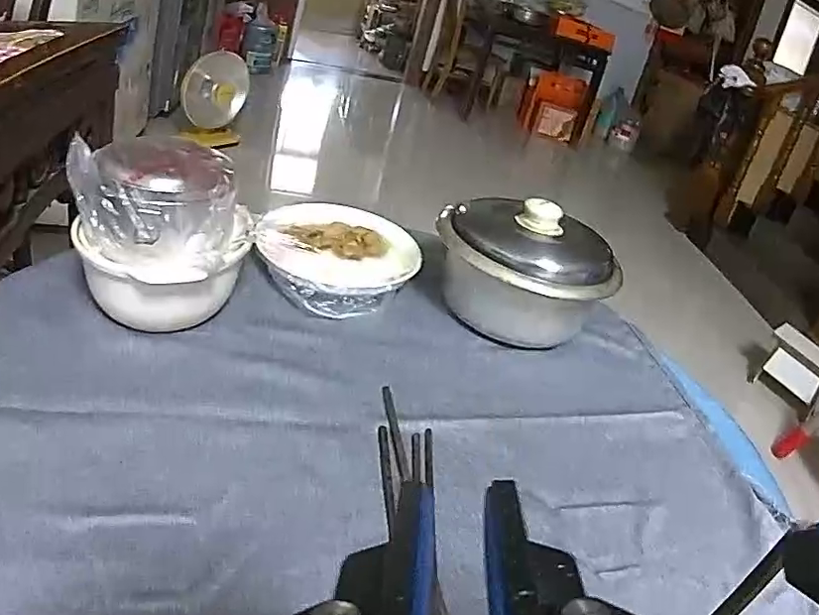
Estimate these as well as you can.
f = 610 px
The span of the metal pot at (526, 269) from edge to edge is 20 cm.
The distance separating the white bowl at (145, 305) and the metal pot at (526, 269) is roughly 38 cm.
